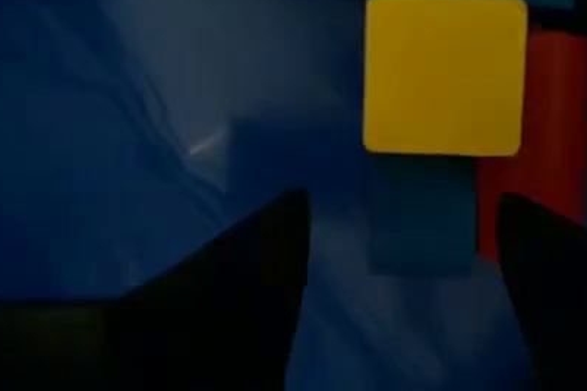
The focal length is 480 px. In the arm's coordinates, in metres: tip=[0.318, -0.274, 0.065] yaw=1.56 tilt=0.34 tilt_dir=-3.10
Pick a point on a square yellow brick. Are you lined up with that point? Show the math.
Square yellow brick: at (444, 73)
Going straight down, the gripper lands at: (400, 196)
Offset right in the picture ≈ 0.006 m
Offset up in the picture ≈ 0.030 m
Picture right, in the arm's axes = (cos(yaw), sin(yaw)) = (cos(1.56), sin(1.56)) = (0.011, 1.000)
Picture up, in the arm's axes = (-sin(yaw), cos(yaw)) = (-1.000, 0.011)
Move = offset right · picture right + offset up · picture up = 0.006 · (0.011, 1.000) + 0.030 · (-1.000, 0.011) = (-0.030, 0.006) m
Target = tip + move = (0.318, -0.274) + (-0.030, 0.006) = (0.288, -0.268) m
Length of the move = √((-0.030)² + 0.006²) = 0.031 m
Lined up (within 0.02 m)? 0.031 ≥ 0.02, so no
